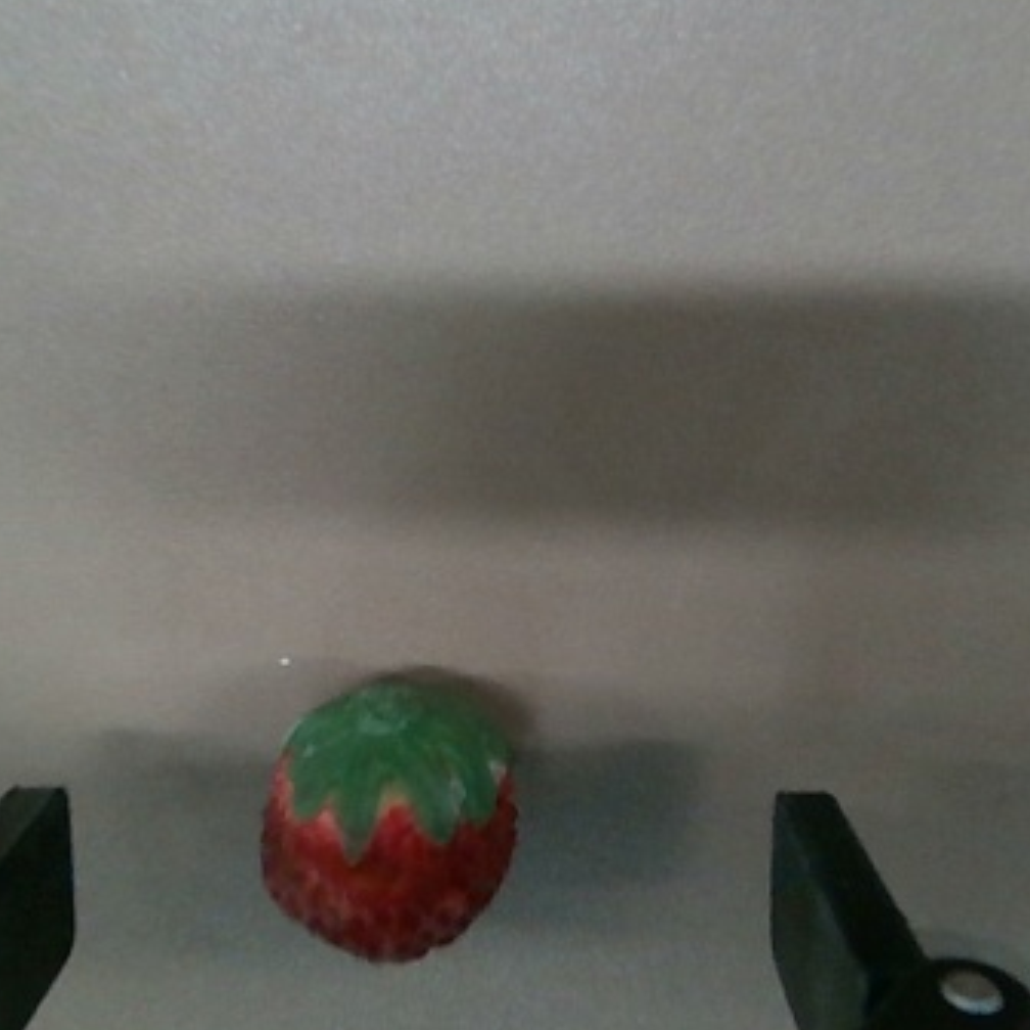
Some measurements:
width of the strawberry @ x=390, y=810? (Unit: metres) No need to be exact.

0.03

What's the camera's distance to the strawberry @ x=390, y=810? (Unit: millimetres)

141

